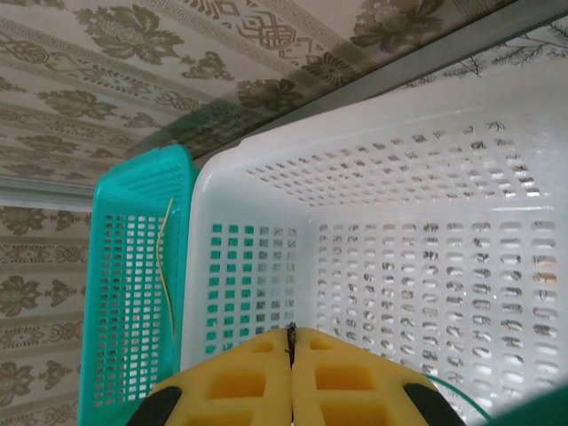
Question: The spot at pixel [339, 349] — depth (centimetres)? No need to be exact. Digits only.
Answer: 8

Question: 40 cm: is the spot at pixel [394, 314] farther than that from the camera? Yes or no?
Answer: no

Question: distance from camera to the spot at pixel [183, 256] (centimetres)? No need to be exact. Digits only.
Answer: 28

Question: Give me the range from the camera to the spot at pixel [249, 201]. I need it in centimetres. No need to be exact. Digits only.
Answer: 28

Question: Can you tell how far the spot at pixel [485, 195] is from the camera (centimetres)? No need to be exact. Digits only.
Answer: 21

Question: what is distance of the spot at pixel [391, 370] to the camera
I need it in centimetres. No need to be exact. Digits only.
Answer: 7

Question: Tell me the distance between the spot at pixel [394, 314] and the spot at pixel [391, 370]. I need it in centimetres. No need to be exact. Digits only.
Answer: 20

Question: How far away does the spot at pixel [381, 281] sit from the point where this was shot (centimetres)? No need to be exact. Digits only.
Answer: 26

